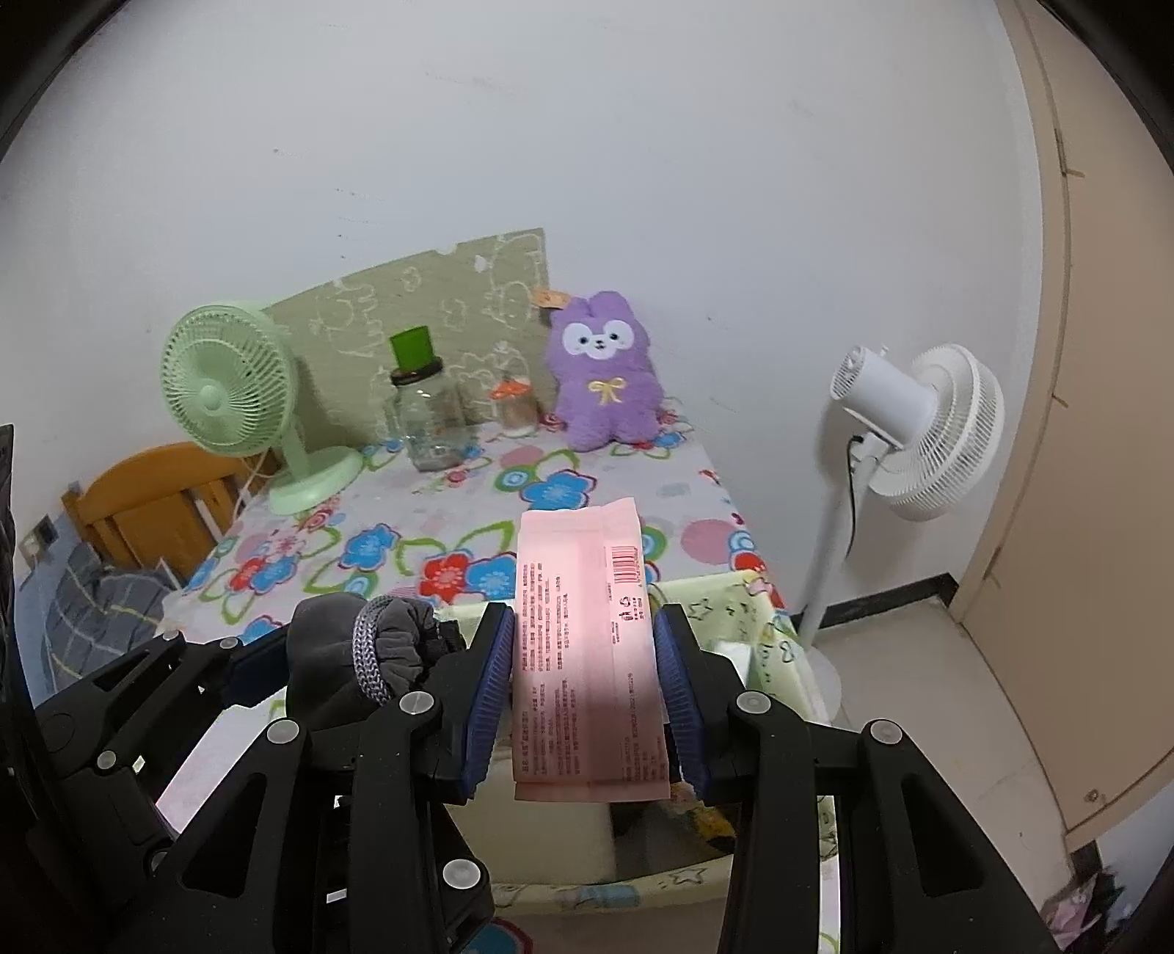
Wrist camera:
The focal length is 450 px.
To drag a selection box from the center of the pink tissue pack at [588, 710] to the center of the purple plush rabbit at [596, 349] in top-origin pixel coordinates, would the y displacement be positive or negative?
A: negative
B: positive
A

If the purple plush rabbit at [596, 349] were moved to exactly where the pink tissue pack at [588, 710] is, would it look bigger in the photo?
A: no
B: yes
B

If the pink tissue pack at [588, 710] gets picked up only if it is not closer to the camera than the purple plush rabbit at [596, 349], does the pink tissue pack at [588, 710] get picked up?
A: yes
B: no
B

